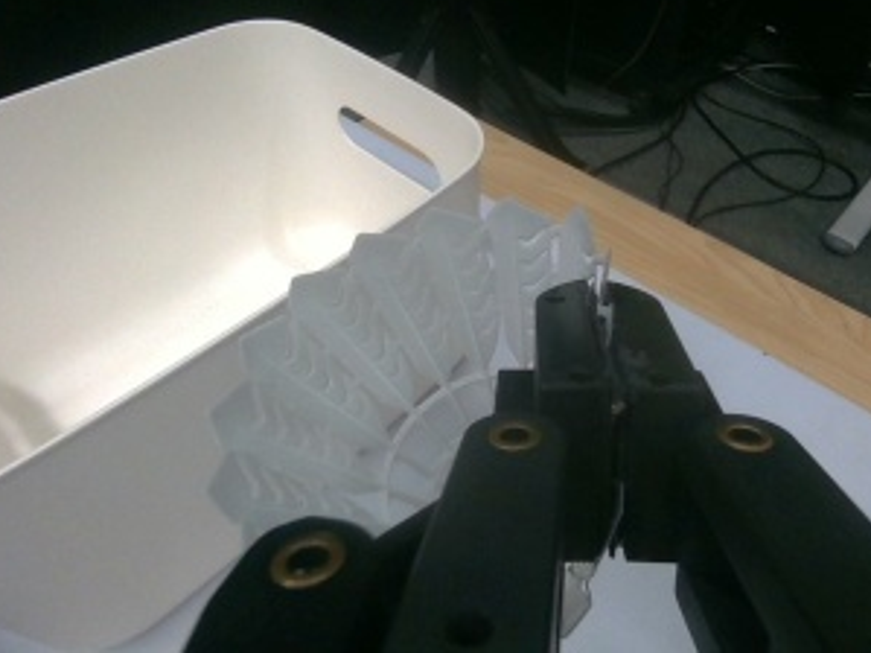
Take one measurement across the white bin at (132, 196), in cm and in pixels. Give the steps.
Physical size ≈ 26.8 cm
Edges: (196, 36), (196, 587)
Apparent size = 587 - 36 = 551 px
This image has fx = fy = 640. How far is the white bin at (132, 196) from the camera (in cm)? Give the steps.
Depth = focal length * physical size / apparent size = 640 * 26.8 / 551 = 31.1 cm
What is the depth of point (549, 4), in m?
1.437
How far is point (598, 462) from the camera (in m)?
0.080
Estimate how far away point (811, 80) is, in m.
1.856
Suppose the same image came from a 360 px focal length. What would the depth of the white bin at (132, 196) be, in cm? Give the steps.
Depth = focal length * physical size / apparent size = 360 * 26.8 / 551 = 17.5 cm
